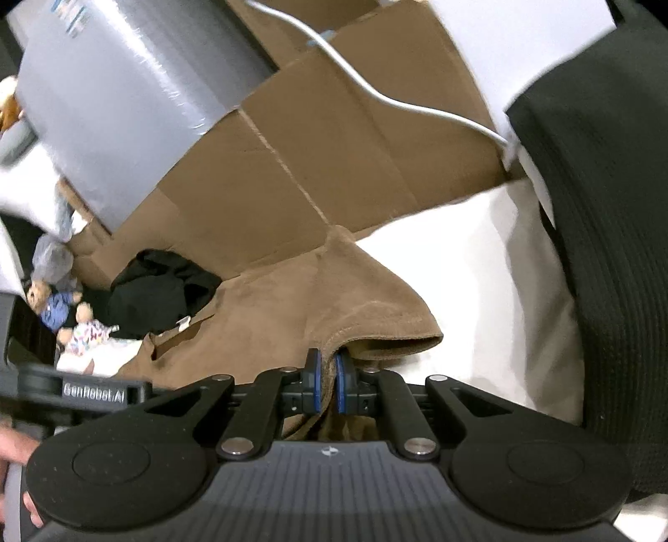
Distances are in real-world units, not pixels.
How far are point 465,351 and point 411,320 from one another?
0.164 ft

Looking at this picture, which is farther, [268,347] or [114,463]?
[268,347]

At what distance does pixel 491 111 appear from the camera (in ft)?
0.802

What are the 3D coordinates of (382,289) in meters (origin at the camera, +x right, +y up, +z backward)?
(0.031, -0.004, -0.188)

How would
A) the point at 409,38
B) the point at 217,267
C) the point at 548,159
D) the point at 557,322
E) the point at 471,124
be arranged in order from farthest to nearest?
the point at 217,267 → the point at 471,124 → the point at 409,38 → the point at 557,322 → the point at 548,159

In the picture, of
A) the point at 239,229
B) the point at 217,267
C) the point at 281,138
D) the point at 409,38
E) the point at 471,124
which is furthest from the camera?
the point at 217,267

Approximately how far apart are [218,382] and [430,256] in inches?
8.39

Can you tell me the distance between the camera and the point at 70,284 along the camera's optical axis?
730 mm

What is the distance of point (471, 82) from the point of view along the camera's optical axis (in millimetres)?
227

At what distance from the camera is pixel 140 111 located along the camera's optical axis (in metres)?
0.402

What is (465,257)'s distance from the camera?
23.4 cm

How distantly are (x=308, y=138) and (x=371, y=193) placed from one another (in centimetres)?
9.7

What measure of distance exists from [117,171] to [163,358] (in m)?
0.412

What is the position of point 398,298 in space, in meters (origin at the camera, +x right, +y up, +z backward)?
(0.040, -0.009, -0.183)

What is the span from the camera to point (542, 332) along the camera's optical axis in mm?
160

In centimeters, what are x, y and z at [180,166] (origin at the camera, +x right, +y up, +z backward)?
(-21.7, 16.8, -39.0)

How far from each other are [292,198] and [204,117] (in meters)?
0.224

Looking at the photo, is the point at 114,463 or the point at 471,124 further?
the point at 471,124

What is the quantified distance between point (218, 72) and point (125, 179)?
284mm

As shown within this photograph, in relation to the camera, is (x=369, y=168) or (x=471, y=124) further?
(x=369, y=168)

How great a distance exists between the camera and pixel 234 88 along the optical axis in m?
0.487

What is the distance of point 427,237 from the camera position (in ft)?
0.895

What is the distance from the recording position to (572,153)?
10.3 cm
